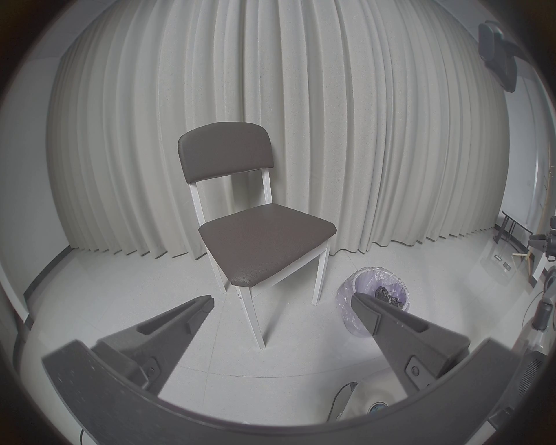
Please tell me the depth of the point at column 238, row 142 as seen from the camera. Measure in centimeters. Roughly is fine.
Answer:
Roughly 54 centimeters.
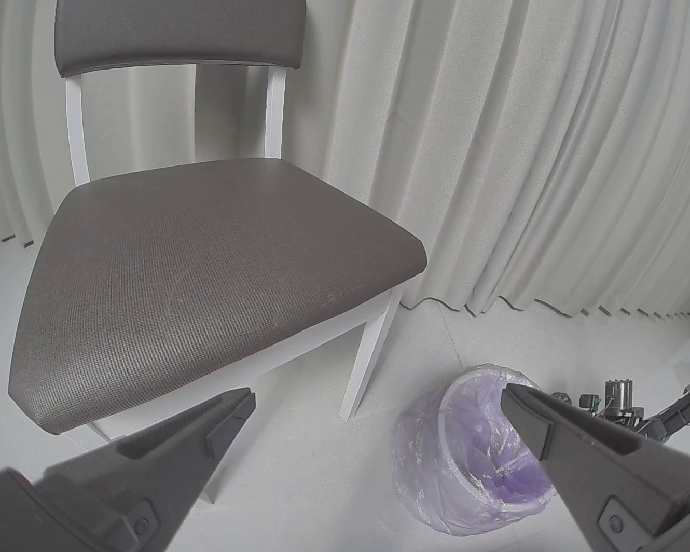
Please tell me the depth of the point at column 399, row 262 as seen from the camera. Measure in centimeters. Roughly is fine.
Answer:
Roughly 25 centimeters.
